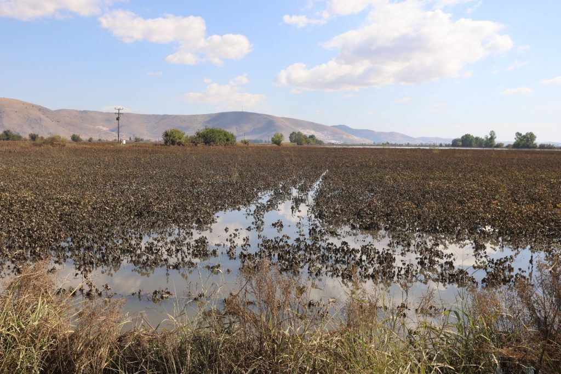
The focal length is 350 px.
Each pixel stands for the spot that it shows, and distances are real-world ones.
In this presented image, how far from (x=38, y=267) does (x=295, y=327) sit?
3459 millimetres

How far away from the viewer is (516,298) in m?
4.27

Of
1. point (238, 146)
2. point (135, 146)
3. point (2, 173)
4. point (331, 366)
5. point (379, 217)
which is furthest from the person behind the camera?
point (238, 146)

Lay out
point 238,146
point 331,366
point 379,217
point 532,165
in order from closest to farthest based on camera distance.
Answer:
1. point 331,366
2. point 379,217
3. point 532,165
4. point 238,146

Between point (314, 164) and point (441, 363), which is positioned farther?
point (314, 164)

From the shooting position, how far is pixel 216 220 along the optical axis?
12.4 meters

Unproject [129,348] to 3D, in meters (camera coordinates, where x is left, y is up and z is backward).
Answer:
(1.74, -1.86, -4.00)

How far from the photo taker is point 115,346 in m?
3.89

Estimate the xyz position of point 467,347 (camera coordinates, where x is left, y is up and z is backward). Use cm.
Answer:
(-214, -184, -398)

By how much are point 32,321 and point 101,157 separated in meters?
38.2

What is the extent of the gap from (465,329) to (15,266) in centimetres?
863

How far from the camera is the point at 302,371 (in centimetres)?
352

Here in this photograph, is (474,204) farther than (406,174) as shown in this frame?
No

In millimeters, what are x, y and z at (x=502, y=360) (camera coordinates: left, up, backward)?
(-2503, -1952, -3920)

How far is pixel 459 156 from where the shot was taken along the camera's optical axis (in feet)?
170

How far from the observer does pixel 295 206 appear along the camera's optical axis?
15211 millimetres

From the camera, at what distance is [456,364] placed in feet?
12.8

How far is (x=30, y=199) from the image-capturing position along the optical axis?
13.8 m

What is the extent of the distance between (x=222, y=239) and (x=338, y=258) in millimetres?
3546

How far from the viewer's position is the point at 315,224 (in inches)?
472

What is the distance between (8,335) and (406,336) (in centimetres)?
471

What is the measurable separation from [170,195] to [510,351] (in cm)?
1445

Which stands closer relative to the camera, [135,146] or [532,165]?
[532,165]
